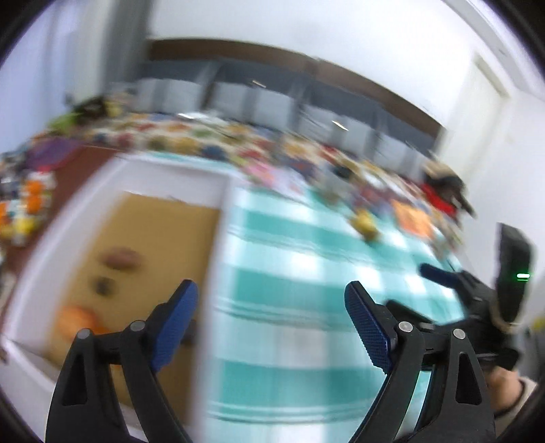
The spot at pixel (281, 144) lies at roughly 1104 mm from the camera.
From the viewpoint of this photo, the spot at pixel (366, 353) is 308 mm away.
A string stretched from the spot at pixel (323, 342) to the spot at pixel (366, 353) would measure 93 mm.
